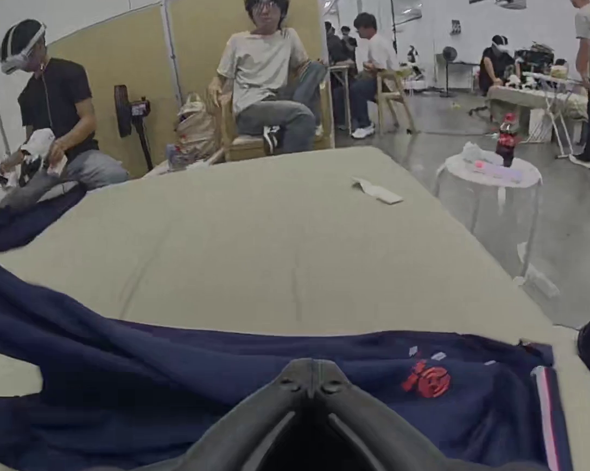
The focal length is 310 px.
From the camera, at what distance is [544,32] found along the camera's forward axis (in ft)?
16.61

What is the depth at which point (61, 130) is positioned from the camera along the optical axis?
113.0 cm

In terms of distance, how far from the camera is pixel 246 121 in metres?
1.50

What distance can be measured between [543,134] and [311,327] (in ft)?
11.82

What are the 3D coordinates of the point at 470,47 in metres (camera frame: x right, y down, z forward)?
(4.318, -4.682, 5.912)

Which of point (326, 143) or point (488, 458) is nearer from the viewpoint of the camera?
point (488, 458)

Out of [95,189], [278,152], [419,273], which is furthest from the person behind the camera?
[278,152]

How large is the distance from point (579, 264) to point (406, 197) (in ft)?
3.65

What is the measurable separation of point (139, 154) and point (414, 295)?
2.05 meters

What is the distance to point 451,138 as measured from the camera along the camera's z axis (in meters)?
2.86

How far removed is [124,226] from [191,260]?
0.31m

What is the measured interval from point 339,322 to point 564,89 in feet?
11.85

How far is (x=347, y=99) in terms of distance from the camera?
2988 mm

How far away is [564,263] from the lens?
1.02 m

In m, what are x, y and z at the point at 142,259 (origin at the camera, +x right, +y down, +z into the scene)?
(-0.294, 0.047, 0.549)

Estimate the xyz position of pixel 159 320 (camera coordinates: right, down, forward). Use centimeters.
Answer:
(-19.2, 12.0, 40.1)

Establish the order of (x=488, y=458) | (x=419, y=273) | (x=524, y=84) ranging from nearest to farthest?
(x=488, y=458) → (x=419, y=273) → (x=524, y=84)

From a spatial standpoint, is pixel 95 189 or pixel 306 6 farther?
pixel 306 6

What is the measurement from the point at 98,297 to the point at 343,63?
3.11 metres

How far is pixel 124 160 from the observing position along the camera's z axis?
1.90 m

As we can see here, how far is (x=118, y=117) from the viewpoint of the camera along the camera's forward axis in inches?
64.73

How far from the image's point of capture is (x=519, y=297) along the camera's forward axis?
34.5 cm

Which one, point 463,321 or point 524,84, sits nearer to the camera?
point 463,321
